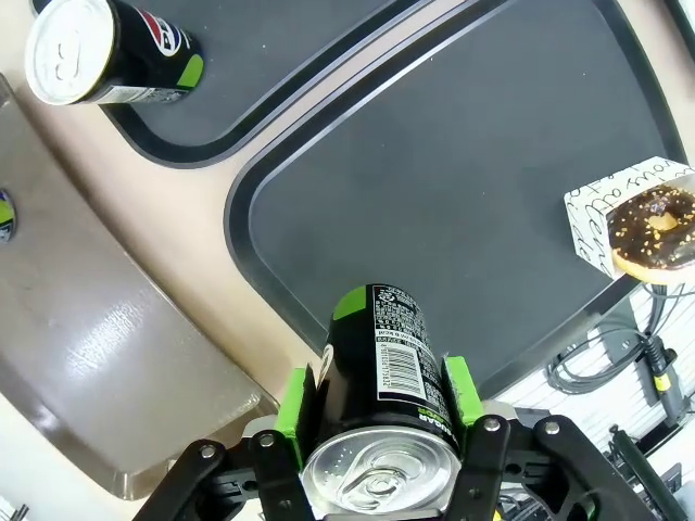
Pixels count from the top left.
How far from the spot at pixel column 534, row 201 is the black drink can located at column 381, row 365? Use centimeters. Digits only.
20.0
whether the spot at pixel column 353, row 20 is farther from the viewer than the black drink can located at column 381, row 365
Yes
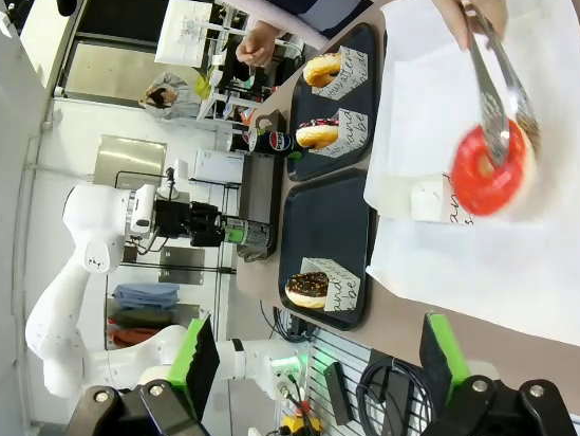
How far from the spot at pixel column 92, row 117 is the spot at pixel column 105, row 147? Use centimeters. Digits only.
30.3
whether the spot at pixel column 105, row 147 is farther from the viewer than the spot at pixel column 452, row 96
Yes
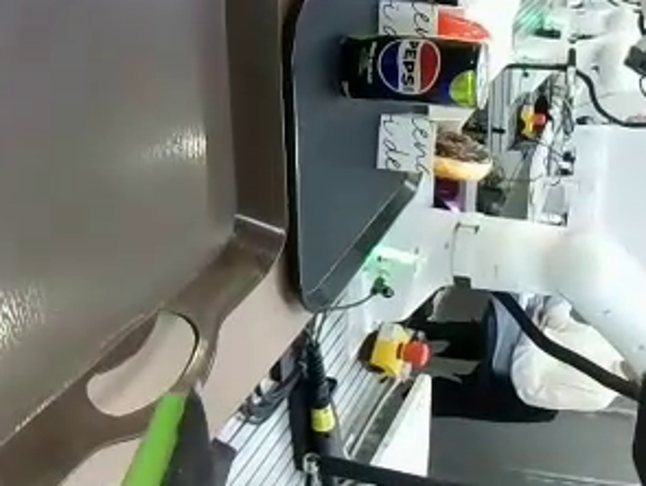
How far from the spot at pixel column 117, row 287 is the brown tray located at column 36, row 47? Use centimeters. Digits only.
12.8
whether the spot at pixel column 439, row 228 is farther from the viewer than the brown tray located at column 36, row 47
Yes
